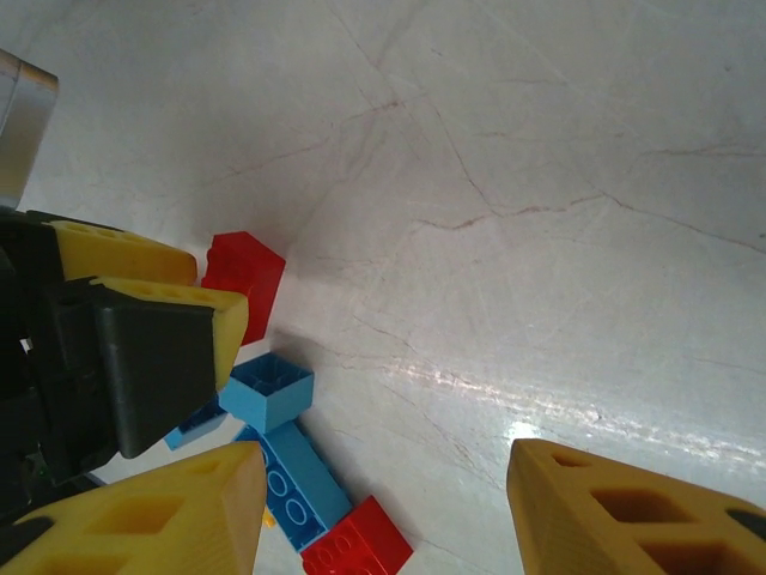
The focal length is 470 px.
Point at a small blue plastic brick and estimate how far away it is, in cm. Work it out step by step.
Location: (267, 392)
Edges: (250, 426), (286, 361)
Size in pixels = sqrt((286 - 250)^2 + (426 - 361)^2) = 74 px
Physical size: about 3.8 cm
Depth = focal length * physical size / size in pixels = 470 * 3.8 / 74 = 24.1 cm
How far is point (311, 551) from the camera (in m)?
0.224
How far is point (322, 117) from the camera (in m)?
0.199
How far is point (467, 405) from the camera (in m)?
0.185
